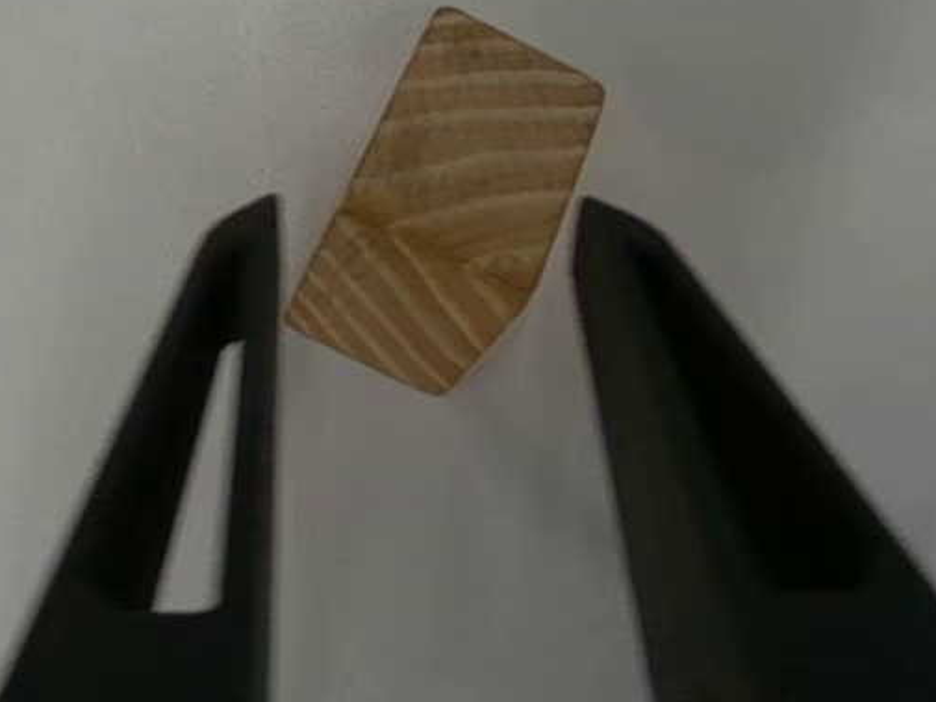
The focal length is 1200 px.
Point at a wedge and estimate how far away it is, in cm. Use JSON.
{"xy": [449, 199], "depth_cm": 14.1}
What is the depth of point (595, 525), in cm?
17.1
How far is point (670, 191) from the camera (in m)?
0.157
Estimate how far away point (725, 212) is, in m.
0.158
